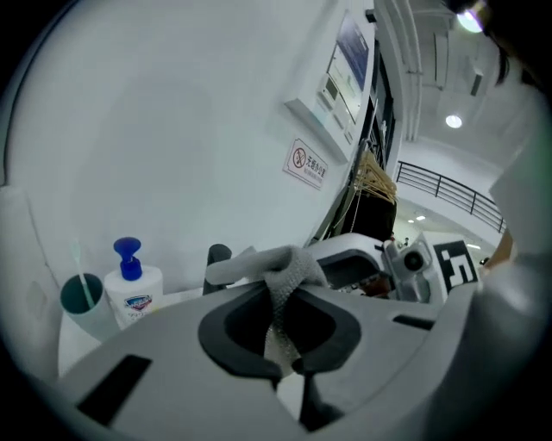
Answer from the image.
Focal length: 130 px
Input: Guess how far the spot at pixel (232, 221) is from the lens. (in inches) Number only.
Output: 13.0
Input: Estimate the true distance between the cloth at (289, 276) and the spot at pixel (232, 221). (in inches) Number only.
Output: 10.8
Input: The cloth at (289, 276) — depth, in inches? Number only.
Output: 3.4
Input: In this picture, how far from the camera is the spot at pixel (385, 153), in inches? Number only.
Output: 101.6
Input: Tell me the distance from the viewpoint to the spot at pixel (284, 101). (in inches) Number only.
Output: 11.2
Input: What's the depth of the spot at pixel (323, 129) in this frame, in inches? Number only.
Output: 14.7
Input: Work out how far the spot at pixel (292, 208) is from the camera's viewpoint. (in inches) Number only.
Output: 18.9
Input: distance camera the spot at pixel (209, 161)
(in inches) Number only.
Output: 9.4
